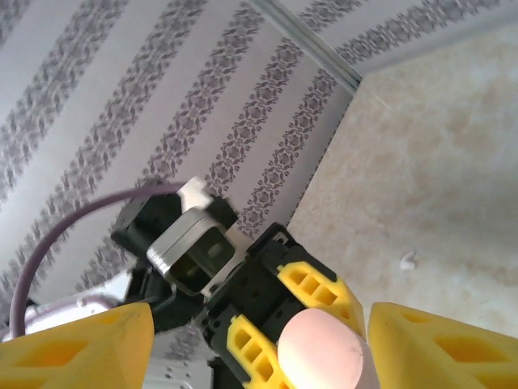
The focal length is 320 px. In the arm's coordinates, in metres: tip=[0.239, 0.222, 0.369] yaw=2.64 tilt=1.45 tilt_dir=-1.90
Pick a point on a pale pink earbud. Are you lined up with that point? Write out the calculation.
Pale pink earbud: pixel (320, 352)
Spot straight below the gripper: right of the image
Offset right in the image ≈ -0.040 m
Offset up in the image ≈ 0.026 m
Image right, in the arm's axes = (cos(yaw), sin(yaw)) = (cos(2.64), sin(2.64)) = (-0.877, 0.481)
Image up, in the arm's axes = (-sin(yaw), cos(yaw)) = (-0.481, -0.877)
Move = offset right × image right + offset up × image up = -0.040 × (-0.877, 0.481) + 0.026 × (-0.481, -0.877) = (0.023, -0.042) m
Target = tip + move = (0.239, 0.222) + (0.023, -0.042) = (0.262, 0.180) m
Length of the move = √(0.023² + (-0.042)²) = 0.048 m
Lined up (within 0.02 m)? 0.048 ≥ 0.02, so no
